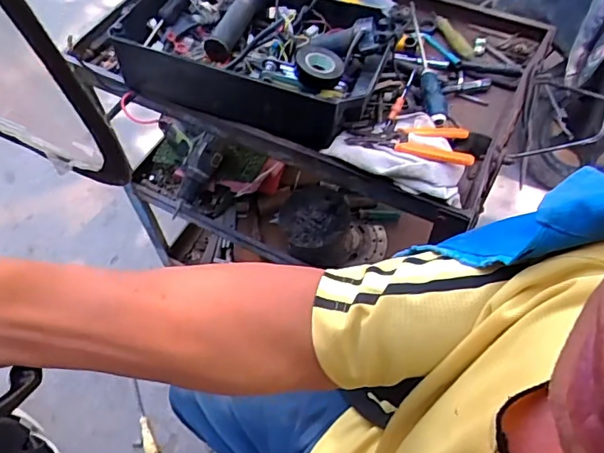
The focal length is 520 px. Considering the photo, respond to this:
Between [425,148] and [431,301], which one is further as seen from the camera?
[425,148]

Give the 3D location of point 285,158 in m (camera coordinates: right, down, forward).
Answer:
(-0.022, -0.089, 0.683)

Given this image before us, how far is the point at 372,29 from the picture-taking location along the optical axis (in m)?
0.674

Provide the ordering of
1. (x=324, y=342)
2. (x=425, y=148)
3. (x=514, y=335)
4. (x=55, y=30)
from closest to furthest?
(x=514, y=335)
(x=324, y=342)
(x=425, y=148)
(x=55, y=30)

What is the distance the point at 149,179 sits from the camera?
40.65 inches

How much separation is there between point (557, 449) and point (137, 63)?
2.078 feet

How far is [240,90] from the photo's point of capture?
0.635 meters

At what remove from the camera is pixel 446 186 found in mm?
604

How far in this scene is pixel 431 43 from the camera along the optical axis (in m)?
0.806

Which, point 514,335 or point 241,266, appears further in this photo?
point 241,266

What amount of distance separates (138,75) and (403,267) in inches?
19.54

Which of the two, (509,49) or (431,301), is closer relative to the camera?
(431,301)

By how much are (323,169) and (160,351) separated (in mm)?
389

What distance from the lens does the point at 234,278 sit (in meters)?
0.358

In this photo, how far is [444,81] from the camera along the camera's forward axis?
0.758 metres

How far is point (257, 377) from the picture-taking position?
35.7 cm

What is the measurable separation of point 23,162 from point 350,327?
1.313 metres

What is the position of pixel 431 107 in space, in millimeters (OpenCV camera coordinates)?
(172, -158, 687)

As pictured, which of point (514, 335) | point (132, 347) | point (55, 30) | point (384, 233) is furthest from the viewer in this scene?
point (55, 30)

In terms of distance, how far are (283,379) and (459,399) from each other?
0.125 meters

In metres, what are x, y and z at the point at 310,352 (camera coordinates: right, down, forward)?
(0.006, 0.092, 0.379)

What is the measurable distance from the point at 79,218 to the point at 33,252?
0.615ft

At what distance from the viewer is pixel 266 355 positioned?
0.357 meters
